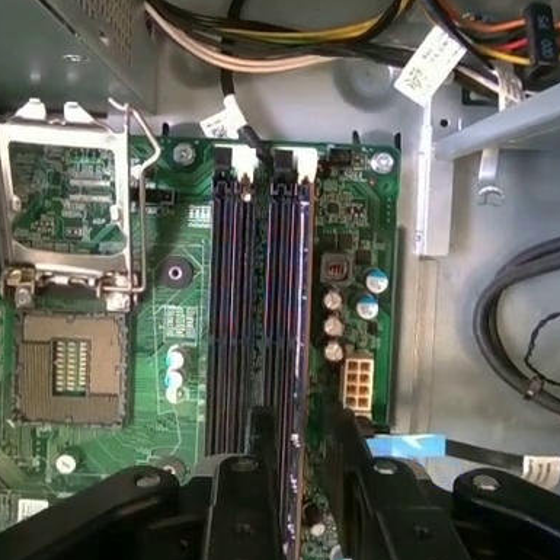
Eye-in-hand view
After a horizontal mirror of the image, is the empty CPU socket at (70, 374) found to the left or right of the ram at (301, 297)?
Right

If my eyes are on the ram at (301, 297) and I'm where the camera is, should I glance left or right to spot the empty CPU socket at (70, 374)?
Left

